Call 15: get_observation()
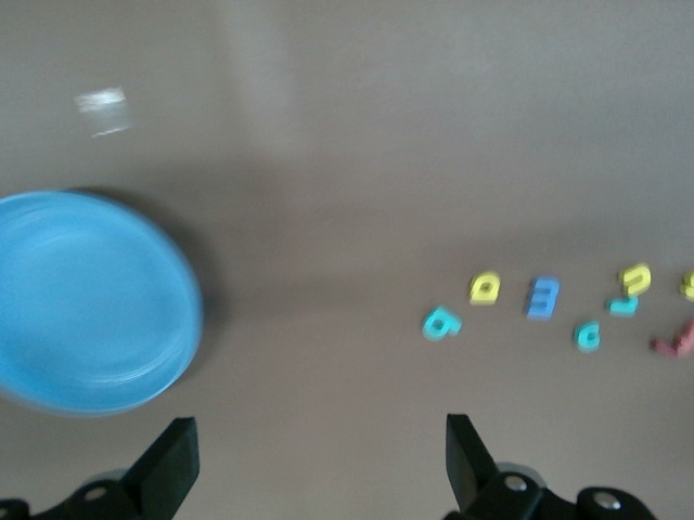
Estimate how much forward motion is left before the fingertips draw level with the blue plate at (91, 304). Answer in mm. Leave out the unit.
200
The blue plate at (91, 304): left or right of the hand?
left
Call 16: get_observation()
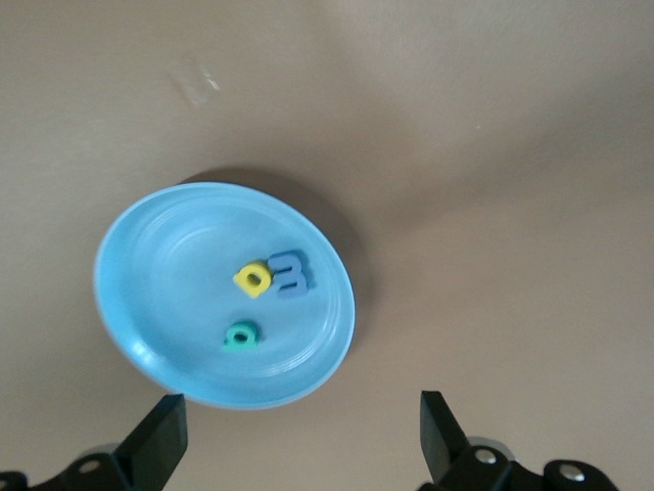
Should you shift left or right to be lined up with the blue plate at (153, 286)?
left
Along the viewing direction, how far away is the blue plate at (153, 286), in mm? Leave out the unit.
318
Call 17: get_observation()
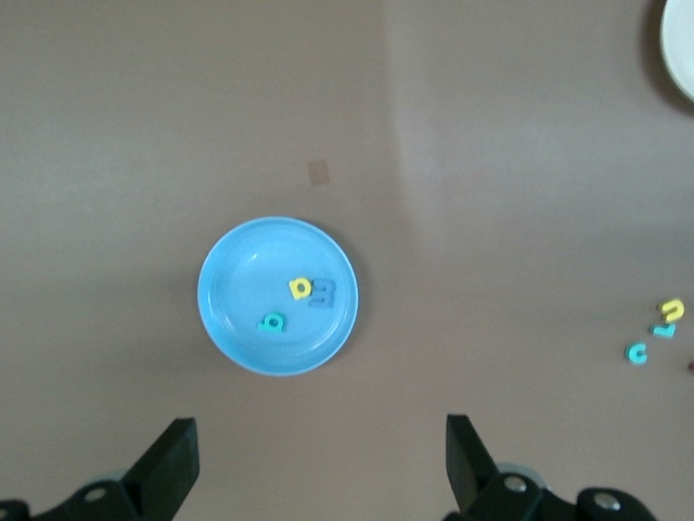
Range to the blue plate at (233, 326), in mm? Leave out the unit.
540
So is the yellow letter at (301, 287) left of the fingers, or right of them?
left
